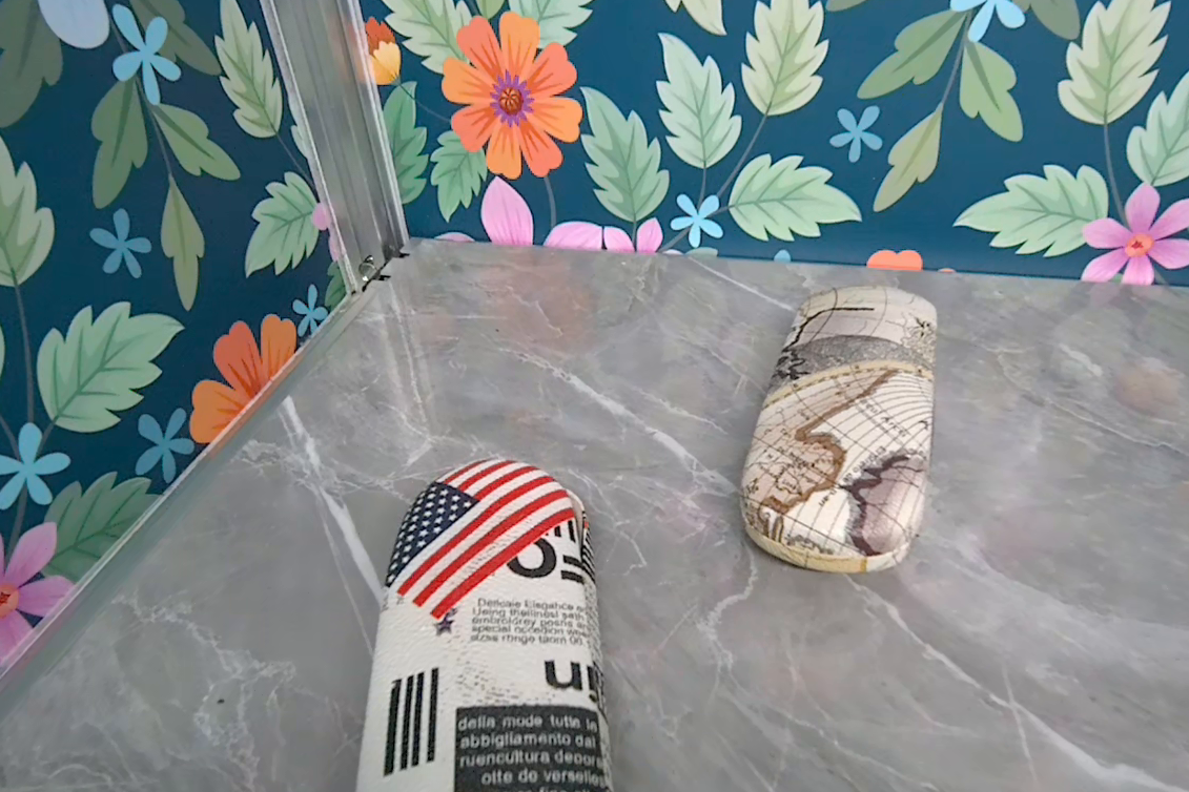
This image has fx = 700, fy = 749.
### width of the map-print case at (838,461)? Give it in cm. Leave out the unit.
5.8

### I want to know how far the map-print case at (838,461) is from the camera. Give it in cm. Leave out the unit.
23.5

